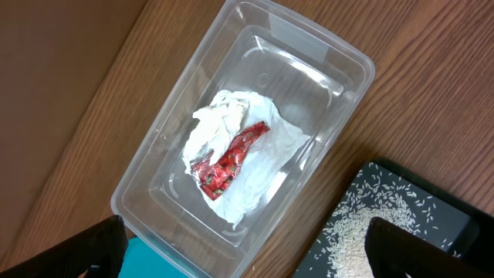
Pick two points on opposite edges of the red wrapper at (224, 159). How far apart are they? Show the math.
Actual size ~ 13.0 cm
Edges: (200, 184), (263, 122)
Apparent size = sqrt((263 - 200)**2 + (184 - 122)**2) = 88 px
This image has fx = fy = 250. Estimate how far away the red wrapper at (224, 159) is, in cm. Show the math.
Depth = focal length * actual size / apparent size = 250 * 13.0 / 88 = 36.9 cm
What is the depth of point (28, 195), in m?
0.451
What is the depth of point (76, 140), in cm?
45.3
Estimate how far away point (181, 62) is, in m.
0.410
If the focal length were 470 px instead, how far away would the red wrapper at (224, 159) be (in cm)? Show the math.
Depth = focal length * actual size / apparent size = 470 * 13.0 / 88 = 69.4 cm
